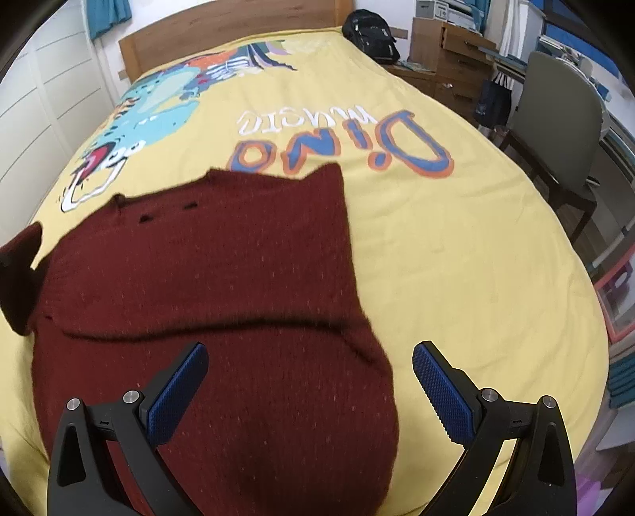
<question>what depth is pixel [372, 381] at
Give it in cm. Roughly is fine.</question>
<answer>I'd estimate 17 cm.</answer>
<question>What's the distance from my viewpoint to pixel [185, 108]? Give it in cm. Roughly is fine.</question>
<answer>Estimated at 54 cm.</answer>
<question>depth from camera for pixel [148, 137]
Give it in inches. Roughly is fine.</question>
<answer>Estimated at 18 in.</answer>
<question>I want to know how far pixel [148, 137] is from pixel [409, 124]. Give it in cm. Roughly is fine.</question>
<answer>They're about 62 cm apart.</answer>
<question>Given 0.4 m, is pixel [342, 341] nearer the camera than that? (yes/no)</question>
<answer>yes</answer>
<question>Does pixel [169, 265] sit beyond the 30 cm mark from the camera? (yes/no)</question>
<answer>no</answer>
